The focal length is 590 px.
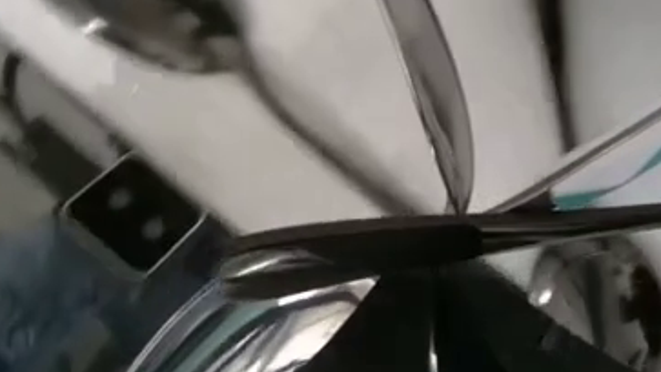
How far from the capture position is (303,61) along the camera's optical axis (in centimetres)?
18.2

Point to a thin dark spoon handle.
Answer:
(549, 221)

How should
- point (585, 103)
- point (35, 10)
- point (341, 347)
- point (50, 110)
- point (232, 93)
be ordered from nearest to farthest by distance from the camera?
point (341, 347) < point (585, 103) < point (232, 93) < point (35, 10) < point (50, 110)

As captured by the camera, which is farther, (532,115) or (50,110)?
(50,110)

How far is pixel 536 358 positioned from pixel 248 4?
0.479ft

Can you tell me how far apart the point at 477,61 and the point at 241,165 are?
0.347 ft

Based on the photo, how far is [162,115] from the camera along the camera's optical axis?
231mm

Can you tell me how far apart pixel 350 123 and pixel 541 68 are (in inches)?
2.51

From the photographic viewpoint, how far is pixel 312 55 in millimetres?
179

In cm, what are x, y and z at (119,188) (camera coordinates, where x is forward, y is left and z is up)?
(24.1, 8.4, -0.1)

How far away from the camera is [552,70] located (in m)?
0.143

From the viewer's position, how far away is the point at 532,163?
0.531 ft

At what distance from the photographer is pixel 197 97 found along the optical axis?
0.704 ft

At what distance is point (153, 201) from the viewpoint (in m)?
0.244

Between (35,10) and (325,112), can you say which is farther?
(35,10)

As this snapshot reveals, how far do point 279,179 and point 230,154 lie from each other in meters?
0.022

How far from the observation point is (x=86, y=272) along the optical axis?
0.234 metres

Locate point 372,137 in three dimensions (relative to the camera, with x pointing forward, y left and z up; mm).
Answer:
(185, -13, 15)
